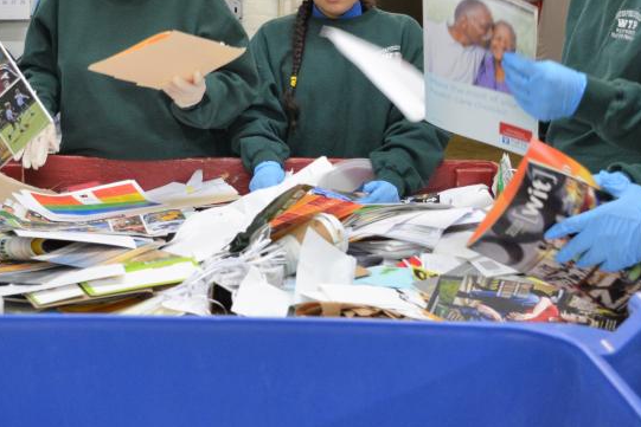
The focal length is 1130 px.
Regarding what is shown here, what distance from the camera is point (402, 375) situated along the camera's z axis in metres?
0.97

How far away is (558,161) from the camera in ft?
5.54

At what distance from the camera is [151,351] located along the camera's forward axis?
3.14 feet

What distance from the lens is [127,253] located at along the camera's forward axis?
80.6 inches

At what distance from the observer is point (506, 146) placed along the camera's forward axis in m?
1.99

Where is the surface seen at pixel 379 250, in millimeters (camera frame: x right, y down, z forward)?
(111, 70, 2169)

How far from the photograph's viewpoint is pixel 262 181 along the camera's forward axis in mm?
2733

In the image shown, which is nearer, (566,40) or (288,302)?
(288,302)

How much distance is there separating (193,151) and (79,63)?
40 centimetres

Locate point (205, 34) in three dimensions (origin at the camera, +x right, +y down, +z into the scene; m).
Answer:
(-0.32, -0.50, 3.14)

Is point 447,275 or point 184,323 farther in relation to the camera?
point 447,275

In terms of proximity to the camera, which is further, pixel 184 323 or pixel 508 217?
pixel 508 217

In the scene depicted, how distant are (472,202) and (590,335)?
1.55 metres

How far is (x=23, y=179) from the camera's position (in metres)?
2.81

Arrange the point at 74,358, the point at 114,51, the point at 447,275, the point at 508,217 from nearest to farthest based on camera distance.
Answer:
the point at 74,358 < the point at 508,217 < the point at 447,275 < the point at 114,51

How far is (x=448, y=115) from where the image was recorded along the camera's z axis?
82.2 inches

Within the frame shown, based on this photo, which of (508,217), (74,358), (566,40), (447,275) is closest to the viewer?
(74,358)

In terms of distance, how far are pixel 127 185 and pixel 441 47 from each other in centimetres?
95

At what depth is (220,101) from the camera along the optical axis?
299cm

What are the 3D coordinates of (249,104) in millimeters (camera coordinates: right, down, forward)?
(-194, -296, 3066)

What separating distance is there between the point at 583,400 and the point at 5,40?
4.82m

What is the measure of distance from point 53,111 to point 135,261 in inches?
49.1

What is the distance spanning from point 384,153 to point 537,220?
1.26m
